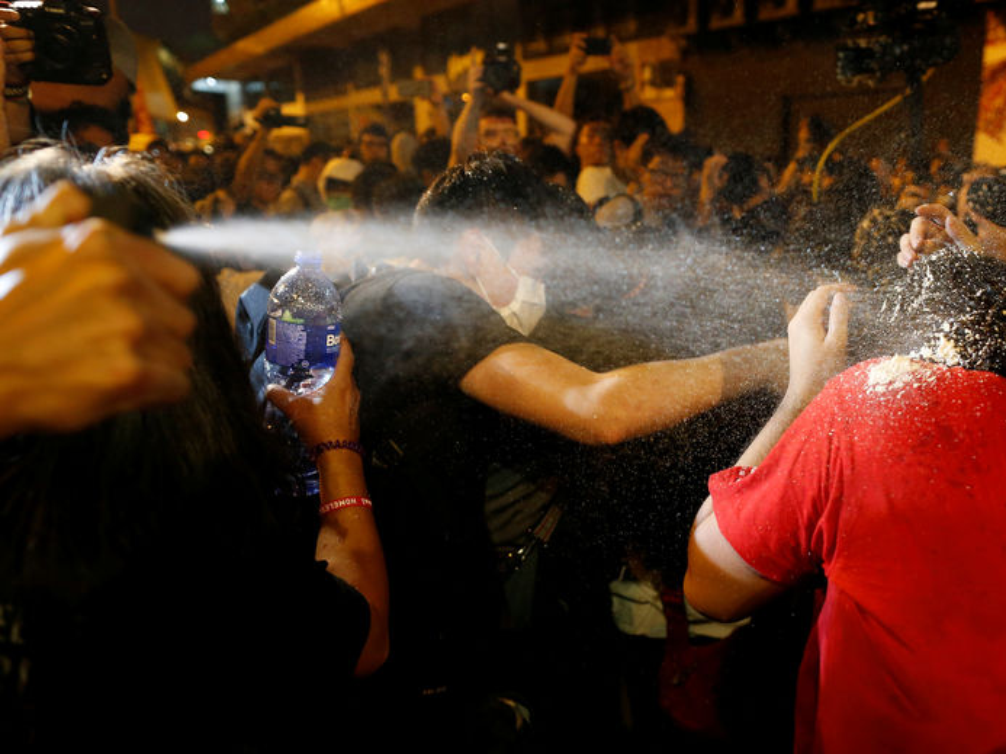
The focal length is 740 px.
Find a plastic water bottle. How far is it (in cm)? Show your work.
Pixel: (301, 347)
Opposite edges: (298, 493), (307, 254)
Apparent span = √((307 − 298)² + (493 − 254)²) = 239 px
True span ≈ 26.0 cm
Distance from the camera = focal length × true span ÷ apparent span = 740 × 26.0 ÷ 239 = 80.5 cm
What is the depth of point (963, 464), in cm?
60.0
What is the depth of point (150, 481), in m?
0.496
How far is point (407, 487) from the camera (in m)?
0.883
